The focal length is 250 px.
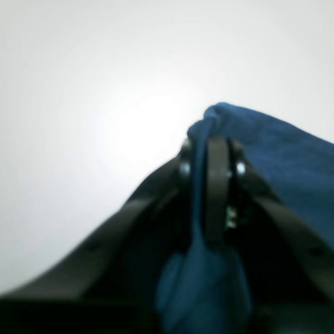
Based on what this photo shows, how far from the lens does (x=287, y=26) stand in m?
0.160

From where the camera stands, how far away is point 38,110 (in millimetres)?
124

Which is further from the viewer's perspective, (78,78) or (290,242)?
(78,78)

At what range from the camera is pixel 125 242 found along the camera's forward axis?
0.220 ft

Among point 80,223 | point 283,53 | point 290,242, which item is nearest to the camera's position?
point 290,242

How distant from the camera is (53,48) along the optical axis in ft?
0.444

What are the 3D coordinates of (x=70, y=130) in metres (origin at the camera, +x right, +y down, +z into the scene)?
(-0.043, -0.017, 0.122)

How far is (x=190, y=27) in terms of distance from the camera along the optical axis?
0.151 m

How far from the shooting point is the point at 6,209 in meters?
0.109

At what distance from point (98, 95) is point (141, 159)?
0.127ft

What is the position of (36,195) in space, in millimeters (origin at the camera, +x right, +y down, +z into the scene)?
(-52, 12, 112)

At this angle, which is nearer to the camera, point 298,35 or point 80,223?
point 80,223

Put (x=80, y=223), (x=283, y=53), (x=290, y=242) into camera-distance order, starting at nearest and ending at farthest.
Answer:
(x=290, y=242), (x=80, y=223), (x=283, y=53)

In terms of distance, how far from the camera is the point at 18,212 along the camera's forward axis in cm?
10.9

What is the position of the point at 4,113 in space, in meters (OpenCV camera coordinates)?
(-0.070, -0.024, 0.122)

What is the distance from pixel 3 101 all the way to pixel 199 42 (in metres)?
0.104

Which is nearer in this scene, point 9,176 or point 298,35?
point 9,176

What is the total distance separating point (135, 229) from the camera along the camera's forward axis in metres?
0.072

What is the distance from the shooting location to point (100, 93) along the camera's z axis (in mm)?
130

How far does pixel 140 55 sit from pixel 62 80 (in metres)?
0.041

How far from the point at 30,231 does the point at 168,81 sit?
0.094m

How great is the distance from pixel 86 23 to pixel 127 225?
4.73 inches

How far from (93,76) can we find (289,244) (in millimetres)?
118
